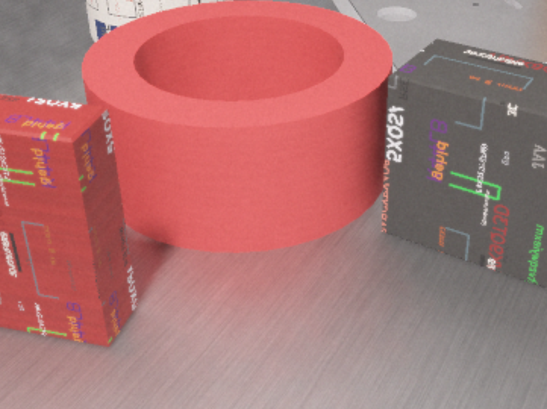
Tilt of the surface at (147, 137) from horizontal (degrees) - 90°
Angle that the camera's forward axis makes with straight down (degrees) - 56°
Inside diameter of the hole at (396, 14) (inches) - 0.8 in
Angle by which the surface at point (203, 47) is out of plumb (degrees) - 0°
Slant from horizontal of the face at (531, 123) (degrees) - 90°
